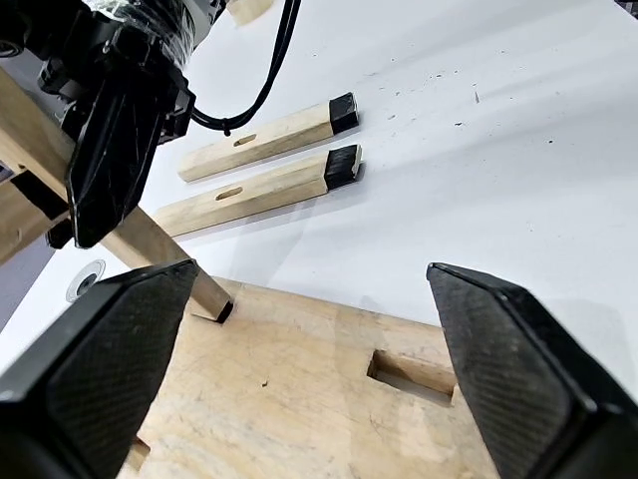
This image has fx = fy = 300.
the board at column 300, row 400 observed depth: 14.8 cm
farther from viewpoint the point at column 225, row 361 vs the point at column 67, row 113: The point at column 225, row 361
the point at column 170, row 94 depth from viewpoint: 15.3 cm
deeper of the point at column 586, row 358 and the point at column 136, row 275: The point at column 136, row 275
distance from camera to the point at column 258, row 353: 17.3 cm
